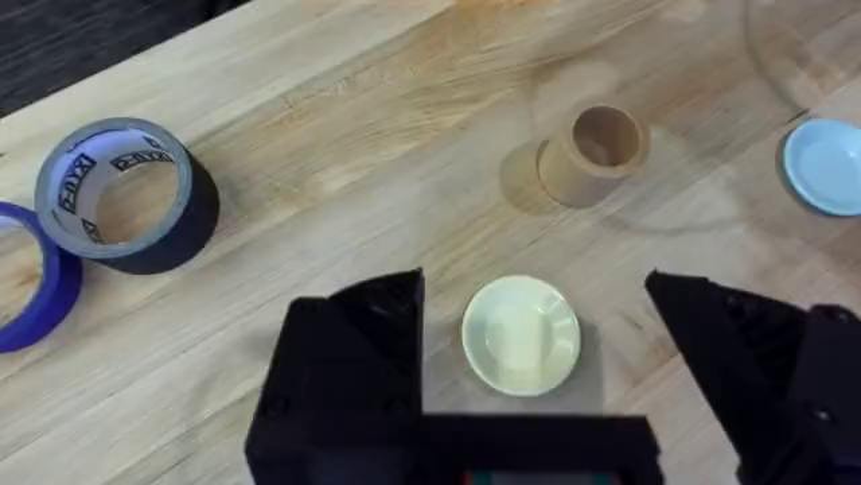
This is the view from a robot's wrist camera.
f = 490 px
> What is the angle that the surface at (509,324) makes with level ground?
around 2°
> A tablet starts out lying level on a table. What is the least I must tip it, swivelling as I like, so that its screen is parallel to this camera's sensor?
around 16°
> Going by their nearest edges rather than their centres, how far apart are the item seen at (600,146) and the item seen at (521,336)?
around 60 mm
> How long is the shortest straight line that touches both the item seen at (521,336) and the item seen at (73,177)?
around 180 mm
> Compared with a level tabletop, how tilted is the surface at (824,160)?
around 1°
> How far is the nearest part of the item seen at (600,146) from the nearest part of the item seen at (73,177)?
around 226 mm
